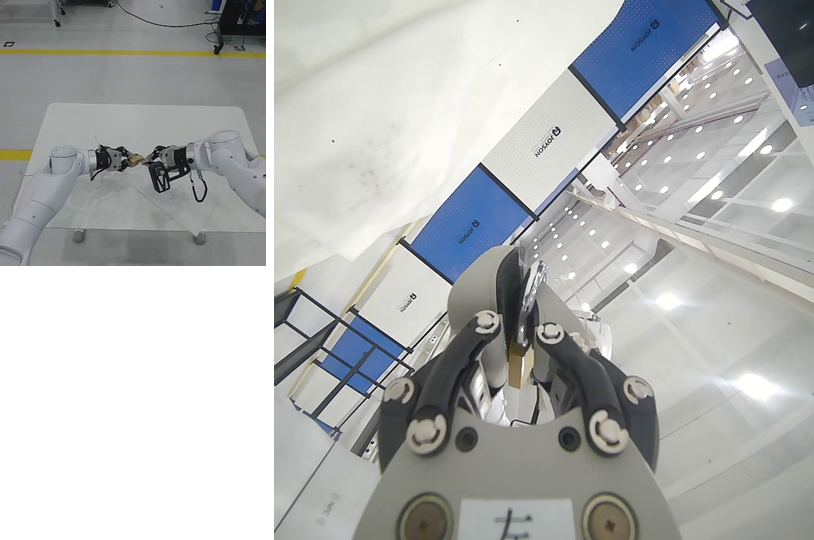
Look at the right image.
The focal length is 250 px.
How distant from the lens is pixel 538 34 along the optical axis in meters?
0.271

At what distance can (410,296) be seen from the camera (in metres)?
3.840

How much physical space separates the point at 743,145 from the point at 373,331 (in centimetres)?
1214.6

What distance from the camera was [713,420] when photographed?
642.3 centimetres

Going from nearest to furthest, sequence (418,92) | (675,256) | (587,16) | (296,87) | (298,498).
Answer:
(296,87), (418,92), (298,498), (587,16), (675,256)

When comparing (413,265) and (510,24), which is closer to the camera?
(510,24)

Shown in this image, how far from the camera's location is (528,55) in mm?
299

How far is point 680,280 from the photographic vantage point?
8.732m

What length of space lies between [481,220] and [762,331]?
7.575m

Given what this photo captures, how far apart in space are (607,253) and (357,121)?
11149 mm

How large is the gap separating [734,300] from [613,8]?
28.884 feet

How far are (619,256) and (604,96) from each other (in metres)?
8.470

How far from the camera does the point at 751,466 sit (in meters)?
5.425

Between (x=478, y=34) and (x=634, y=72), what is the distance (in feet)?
10.438

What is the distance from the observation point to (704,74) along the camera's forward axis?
1124.3 centimetres

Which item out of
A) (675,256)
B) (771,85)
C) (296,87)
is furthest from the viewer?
(675,256)

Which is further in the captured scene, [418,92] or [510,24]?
[510,24]

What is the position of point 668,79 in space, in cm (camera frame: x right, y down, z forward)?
(132.2, -202.8, 258.2)

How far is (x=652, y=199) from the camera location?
10573 millimetres

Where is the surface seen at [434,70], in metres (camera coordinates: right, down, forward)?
(-0.082, -0.150, 0.171)

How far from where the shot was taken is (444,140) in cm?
28.9

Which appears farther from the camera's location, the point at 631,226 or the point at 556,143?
the point at 631,226

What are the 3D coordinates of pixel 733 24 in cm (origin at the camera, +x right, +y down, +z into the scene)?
(188.5, -242.1, 224.6)
